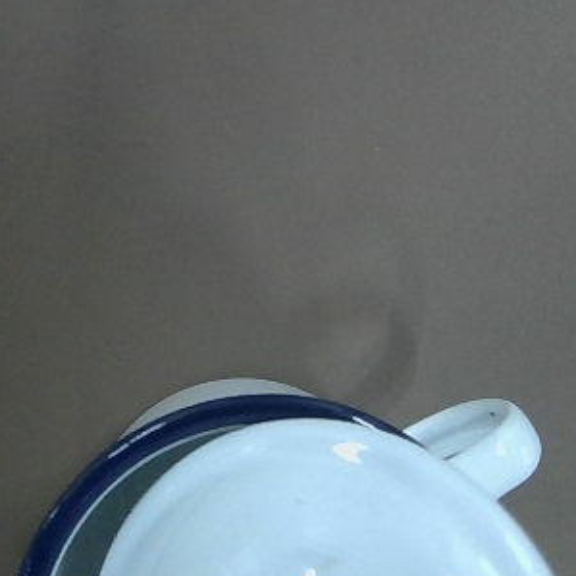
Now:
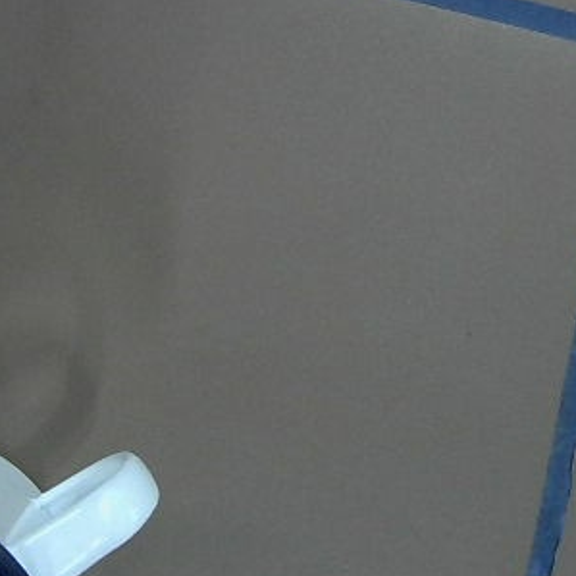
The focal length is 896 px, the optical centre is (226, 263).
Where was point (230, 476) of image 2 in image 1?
[544, 434]
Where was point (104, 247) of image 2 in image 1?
[426, 205]
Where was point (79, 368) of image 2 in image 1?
[401, 323]
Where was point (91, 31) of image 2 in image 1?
out of view
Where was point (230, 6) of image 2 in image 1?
out of view
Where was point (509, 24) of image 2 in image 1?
out of view
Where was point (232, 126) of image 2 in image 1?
[552, 88]
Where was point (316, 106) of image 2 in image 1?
out of view
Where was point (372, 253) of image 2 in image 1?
out of view
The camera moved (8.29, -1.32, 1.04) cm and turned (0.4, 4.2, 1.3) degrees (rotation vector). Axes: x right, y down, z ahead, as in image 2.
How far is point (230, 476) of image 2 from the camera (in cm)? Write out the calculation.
Same point in image 1: (544, 434)
Lens distortion: small
Without the rotation = (544, 434) rotated by (-0.4, -4.2, -1.3) degrees = (476, 430)
Parallax in x = 476 - 230 = 246 px
Pixels from centre = 476 - 226 = 250 px
Depth = (focal length × move right - pixels from centre × move ahead) / parallax = (896 × 8.29 - 250 × 1.04) / 246 = (7427.84 - 260) / 246 = 7167.84 / 246 = 29.1 cm
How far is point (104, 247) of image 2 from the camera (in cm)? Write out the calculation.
Same point in image 1: (426, 205)
Lens distortion: small
Without the rotation = (426, 205) rotated by (-0.4, -4.2, -1.3) degrees = (357, 208)
Parallax in x = 357 - 104 = 253 px
Pixels from centre = 357 - 226 = 131 px
Depth = (focal length × move right - pixels from centre × move ahead) / parallax = (896 × 8.29 - 131 × 1.04) / 253 = (7427.84 - 136.24) / 253 = 7291.6 / 253 = 28.8 cm
